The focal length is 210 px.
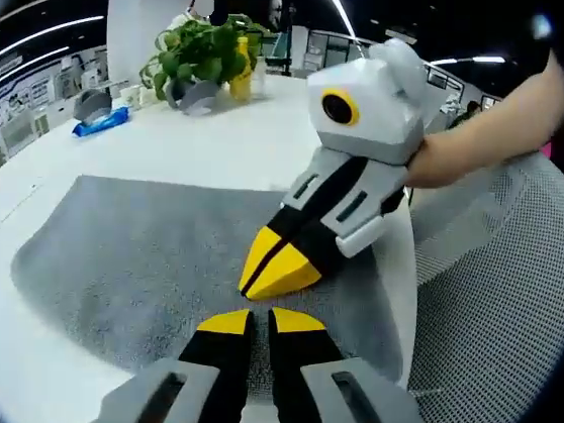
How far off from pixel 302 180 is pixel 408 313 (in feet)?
0.485

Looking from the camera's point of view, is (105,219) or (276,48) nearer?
(105,219)

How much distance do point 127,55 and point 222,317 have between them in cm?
362.7

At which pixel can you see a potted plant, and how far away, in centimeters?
(200, 58), 42.5 centimeters

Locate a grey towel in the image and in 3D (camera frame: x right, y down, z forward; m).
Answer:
(134, 259), at (-0.125, 0.042, 0.148)

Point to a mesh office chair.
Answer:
(498,310)

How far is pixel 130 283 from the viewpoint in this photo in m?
0.131

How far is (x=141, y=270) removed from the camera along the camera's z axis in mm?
142

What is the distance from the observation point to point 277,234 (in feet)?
0.480

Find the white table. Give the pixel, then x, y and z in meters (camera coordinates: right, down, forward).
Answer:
(256, 128), at (-0.050, -0.165, 0.402)

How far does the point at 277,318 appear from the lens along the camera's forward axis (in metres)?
0.095

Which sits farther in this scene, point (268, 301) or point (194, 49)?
point (194, 49)

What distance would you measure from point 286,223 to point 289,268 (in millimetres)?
34

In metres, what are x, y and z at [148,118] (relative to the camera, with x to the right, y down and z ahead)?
(-0.340, -0.241, 0.433)

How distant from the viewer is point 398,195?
0.131m

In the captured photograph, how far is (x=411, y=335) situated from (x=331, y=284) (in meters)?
0.087

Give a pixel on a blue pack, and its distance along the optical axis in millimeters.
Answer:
[101,122], 365 millimeters

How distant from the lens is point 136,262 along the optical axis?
0.479 feet

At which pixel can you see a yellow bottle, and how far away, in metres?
(242, 68), 0.490 metres

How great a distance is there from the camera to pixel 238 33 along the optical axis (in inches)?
17.48

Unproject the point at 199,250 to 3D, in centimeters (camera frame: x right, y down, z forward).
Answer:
(-6.9, 3.3, 16.9)

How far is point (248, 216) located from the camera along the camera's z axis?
0.208 meters

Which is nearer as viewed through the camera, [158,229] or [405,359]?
[405,359]
